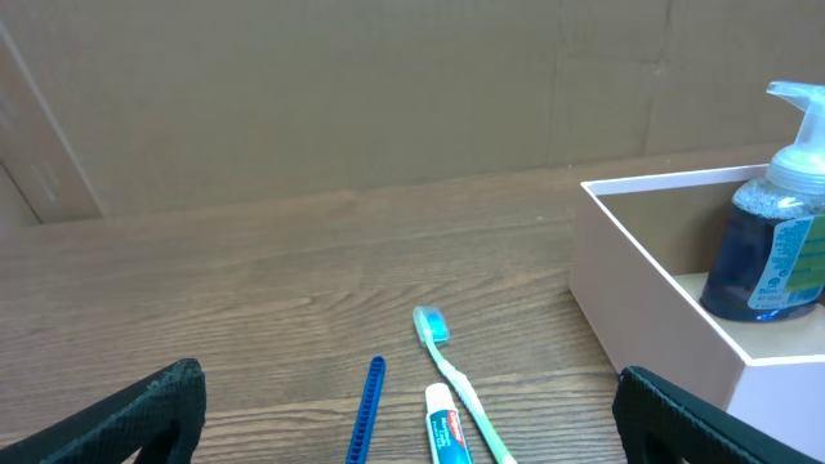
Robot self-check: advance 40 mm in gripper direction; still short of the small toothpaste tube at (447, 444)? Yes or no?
Yes

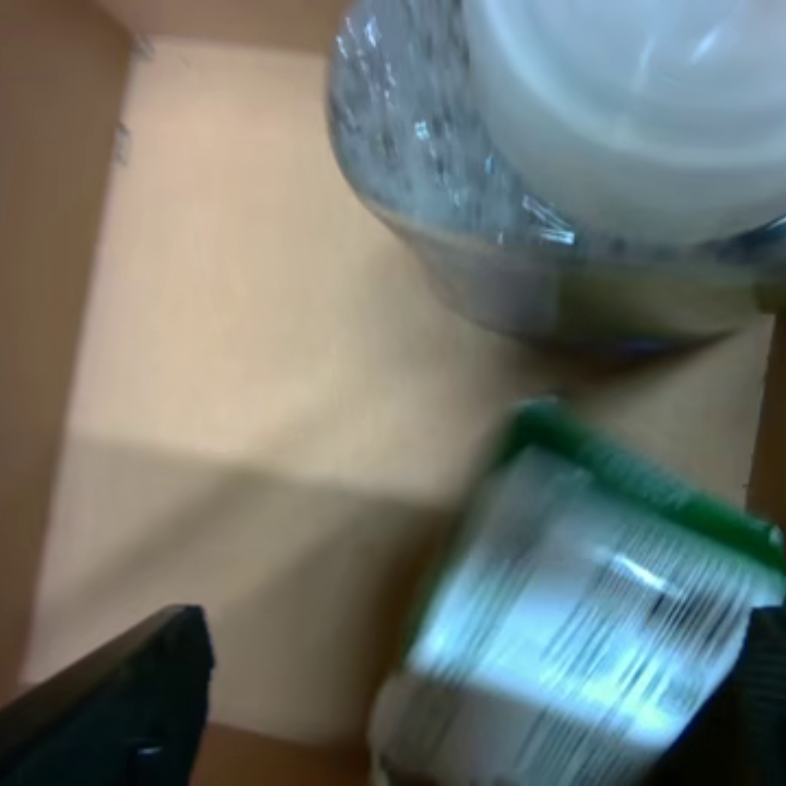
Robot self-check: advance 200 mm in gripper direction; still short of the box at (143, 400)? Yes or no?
No

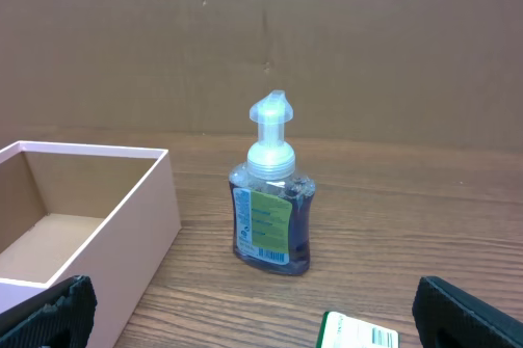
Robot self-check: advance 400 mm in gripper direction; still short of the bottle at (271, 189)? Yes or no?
No

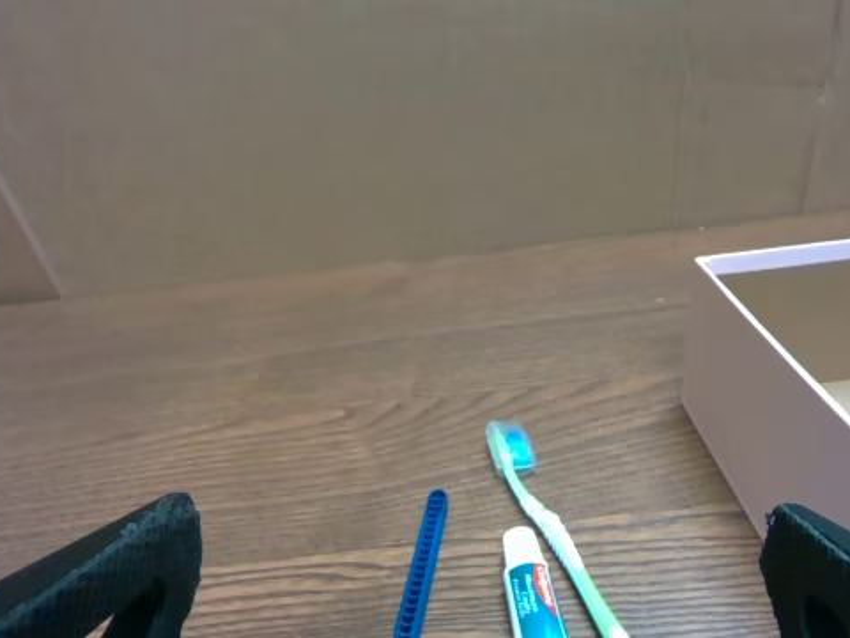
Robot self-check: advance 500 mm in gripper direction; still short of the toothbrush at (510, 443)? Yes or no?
No

